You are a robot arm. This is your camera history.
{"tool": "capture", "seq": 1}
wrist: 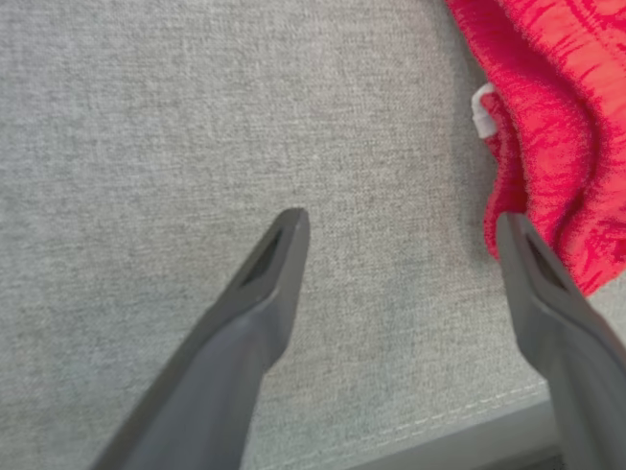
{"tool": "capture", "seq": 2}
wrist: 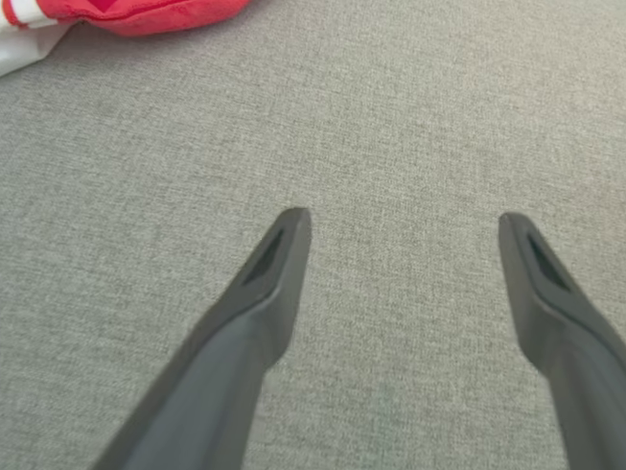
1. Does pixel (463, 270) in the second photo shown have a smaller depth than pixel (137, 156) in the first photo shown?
No.
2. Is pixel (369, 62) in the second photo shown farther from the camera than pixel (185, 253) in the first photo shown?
Yes.
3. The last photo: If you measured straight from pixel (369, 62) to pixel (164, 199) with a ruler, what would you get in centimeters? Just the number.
12.0
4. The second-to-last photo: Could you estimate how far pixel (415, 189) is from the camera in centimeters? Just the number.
13.8
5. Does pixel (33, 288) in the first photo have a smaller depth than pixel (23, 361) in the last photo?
Yes.
